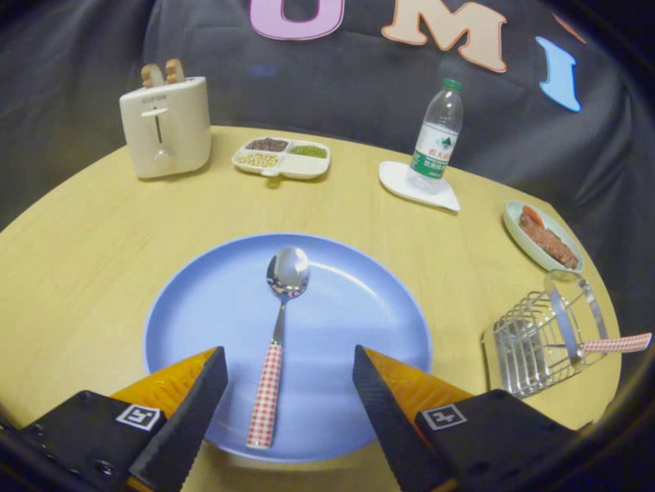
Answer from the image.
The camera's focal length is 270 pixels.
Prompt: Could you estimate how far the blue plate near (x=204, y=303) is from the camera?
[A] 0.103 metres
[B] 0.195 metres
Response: B

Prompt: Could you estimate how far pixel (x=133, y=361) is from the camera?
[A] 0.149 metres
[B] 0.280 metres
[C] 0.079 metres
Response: A

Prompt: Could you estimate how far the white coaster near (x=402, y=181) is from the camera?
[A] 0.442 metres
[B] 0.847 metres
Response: A

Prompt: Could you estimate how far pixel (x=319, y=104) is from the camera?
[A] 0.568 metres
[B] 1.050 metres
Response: A

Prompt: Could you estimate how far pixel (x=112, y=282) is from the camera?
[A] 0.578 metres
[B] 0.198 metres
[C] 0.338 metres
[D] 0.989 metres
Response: B

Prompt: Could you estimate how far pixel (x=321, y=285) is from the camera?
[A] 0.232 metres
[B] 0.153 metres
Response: A

